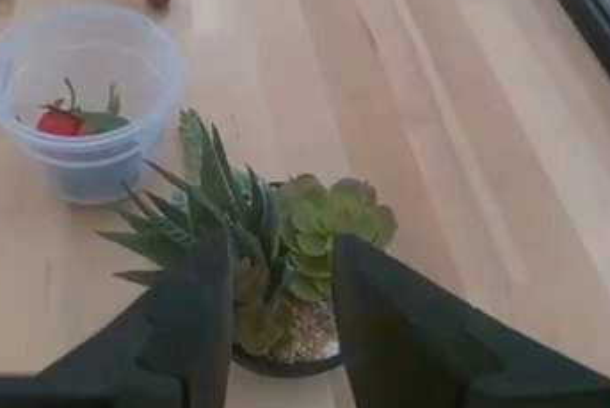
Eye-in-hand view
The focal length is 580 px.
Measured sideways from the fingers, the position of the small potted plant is 1.6cm right.
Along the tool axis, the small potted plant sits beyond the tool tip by 15.4cm.
